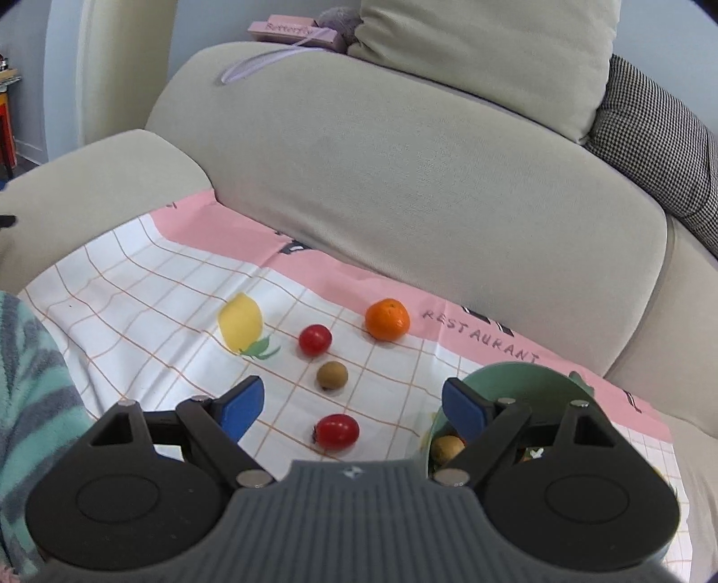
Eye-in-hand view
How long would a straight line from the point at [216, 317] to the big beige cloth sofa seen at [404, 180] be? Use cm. 30.2 cm.
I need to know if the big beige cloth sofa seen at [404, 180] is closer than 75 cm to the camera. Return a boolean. True
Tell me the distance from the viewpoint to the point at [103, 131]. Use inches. 53.9 in.
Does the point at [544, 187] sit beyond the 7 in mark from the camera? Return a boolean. True
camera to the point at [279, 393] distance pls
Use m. 0.285 m.
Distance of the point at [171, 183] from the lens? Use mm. 468 mm.
